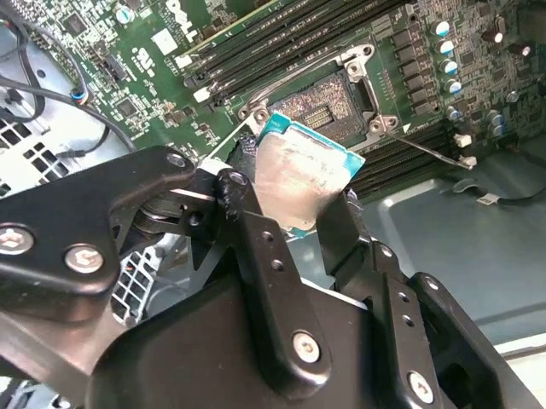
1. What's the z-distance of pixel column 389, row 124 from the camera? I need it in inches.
Maybe 9.9 inches.
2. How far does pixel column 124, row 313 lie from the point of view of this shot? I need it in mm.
That's 281 millimeters.
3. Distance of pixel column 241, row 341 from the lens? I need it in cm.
It's about 6.5 centimeters away.
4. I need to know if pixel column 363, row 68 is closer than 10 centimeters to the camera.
nope
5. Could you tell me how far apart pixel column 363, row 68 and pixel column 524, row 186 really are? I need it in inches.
Somewhere around 5.4 inches.
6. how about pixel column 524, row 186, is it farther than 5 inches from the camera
yep
